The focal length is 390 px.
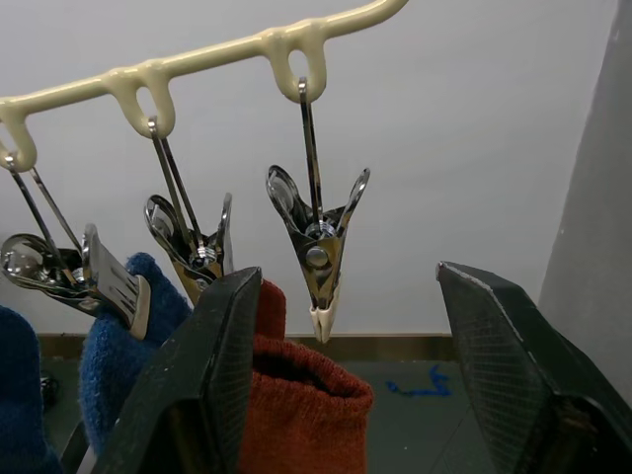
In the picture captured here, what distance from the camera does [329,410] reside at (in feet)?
0.460

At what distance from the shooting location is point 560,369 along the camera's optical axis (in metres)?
0.062

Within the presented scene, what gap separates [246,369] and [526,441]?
55 mm

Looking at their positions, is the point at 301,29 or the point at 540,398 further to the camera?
the point at 301,29

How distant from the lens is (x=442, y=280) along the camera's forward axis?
10.4cm

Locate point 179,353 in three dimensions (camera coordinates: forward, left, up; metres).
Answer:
(0.068, 0.024, -0.021)

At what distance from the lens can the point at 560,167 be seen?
2.395 ft

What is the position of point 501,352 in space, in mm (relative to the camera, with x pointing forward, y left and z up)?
(73, -35, -23)

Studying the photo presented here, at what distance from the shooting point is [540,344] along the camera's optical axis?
0.066 metres

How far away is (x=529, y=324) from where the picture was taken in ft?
0.231

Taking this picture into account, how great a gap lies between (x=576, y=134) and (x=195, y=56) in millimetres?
763

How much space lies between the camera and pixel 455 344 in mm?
99

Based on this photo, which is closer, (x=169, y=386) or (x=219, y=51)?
(x=169, y=386)

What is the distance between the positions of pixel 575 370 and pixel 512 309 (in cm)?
1.5

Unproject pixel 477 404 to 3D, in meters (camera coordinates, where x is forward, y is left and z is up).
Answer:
(0.081, -0.034, -0.036)

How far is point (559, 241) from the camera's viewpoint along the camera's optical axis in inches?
30.96

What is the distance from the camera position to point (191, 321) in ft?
0.245
